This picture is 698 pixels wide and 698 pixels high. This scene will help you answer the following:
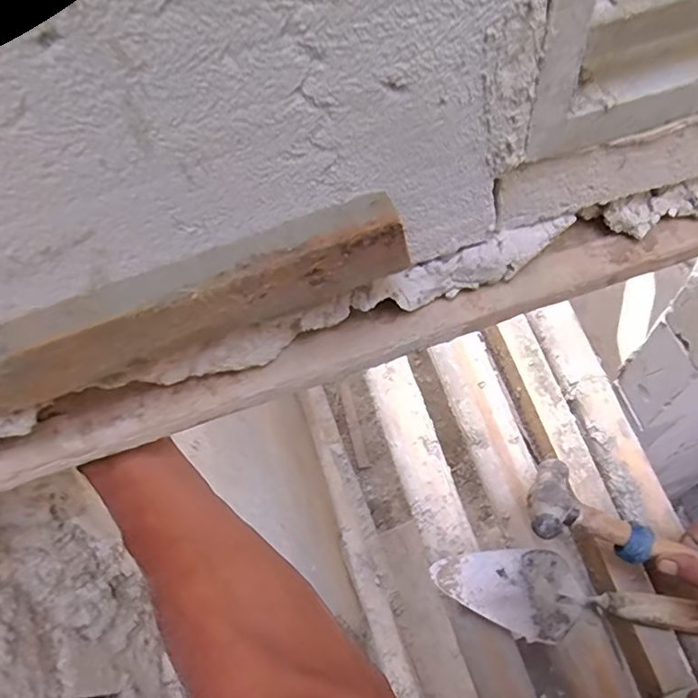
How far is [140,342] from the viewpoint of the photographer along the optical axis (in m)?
0.277

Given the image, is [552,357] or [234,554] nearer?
[234,554]

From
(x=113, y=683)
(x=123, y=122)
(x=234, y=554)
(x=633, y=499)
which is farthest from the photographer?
(x=633, y=499)

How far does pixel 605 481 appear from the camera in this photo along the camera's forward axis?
54.7 cm

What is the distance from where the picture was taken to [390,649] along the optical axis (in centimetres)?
101.8

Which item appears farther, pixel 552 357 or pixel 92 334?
pixel 552 357

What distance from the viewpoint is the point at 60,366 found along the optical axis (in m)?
0.275

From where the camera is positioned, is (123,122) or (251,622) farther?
(251,622)

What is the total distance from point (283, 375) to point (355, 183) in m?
0.128

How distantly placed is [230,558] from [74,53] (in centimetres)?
24.0

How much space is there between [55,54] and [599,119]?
0.736 feet

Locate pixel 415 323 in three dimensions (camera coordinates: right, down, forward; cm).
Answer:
(4.4, -1.3, 33.9)

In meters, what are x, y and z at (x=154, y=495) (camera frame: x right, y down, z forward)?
(-0.117, 0.092, 0.335)

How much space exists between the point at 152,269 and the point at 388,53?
0.139 meters

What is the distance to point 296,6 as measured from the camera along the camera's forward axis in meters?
0.194

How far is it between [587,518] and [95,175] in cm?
43.6

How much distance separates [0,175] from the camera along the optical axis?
0.710ft

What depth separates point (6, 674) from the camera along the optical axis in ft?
1.223

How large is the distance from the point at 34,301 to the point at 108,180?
7.6 cm

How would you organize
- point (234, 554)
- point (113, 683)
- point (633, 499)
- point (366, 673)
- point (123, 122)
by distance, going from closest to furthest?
1. point (123, 122)
2. point (366, 673)
3. point (234, 554)
4. point (113, 683)
5. point (633, 499)

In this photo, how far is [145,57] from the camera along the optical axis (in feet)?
0.643

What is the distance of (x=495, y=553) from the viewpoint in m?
0.509

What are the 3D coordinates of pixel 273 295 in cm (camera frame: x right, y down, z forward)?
(-3.5, -2.3, 27.3)
